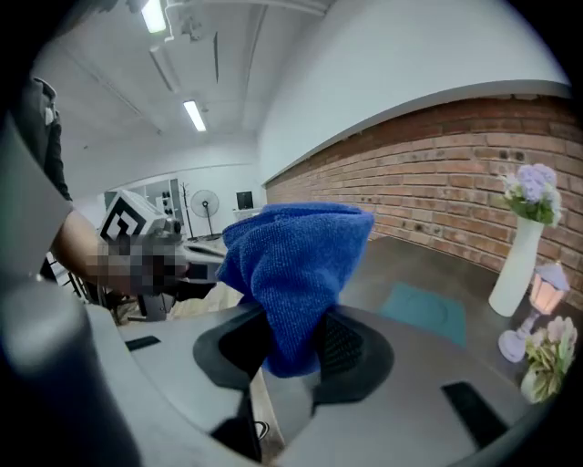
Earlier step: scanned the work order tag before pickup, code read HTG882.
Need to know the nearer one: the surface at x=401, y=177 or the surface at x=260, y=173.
The surface at x=401, y=177
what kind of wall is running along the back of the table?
It's a red brick wall with a plain white section above it.
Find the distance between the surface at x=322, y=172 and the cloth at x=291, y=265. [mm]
1378 millimeters
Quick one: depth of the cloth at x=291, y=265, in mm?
82 millimeters
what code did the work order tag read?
The work order tag read HTG882.
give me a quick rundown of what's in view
A gripper is holding a folded blue cloth in front of a dark table. On the right of the table there's a white vase of purple and white flowers, a small lamp-like ornament and a small potted plant, with a teal mat nearby. Someone's arm and another gripper device are on the left, and a standing fan is in the background.
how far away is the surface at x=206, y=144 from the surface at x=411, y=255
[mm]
4983 millimeters
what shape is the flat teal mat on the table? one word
Rectangular
